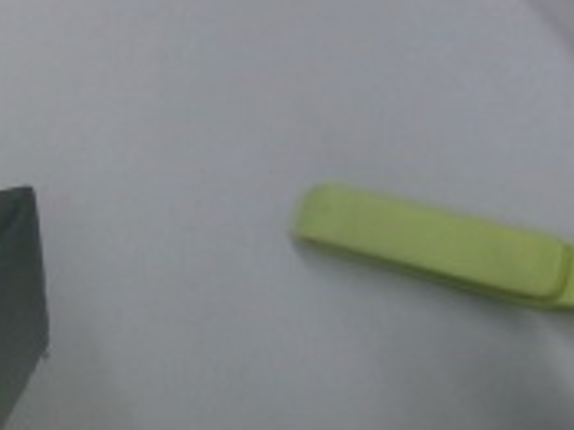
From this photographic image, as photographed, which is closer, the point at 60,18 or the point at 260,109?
the point at 260,109

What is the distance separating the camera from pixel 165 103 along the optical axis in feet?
0.596

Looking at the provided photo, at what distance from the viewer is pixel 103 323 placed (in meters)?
0.161

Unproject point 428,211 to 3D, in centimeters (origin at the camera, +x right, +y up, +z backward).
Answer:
(2.9, 0.1, -15.0)

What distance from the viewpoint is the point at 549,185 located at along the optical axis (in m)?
0.157

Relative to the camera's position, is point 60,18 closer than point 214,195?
No

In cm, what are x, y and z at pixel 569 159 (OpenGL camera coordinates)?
(6.3, 1.3, -15.8)

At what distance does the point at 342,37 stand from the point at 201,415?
0.320ft

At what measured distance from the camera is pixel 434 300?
151 mm

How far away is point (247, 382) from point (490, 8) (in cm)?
10.8

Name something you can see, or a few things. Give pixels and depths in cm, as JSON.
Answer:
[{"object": "small flat yellow-green plastic clip", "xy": [460, 244], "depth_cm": 14.6}]

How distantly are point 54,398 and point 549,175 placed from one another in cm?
11.9

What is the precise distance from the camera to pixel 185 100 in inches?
7.12

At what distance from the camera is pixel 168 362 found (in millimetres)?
156

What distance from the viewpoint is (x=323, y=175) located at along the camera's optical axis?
16.7 cm

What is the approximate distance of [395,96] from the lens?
0.563 feet

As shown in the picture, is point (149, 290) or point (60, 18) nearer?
point (149, 290)

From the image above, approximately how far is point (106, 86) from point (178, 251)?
0.173 feet
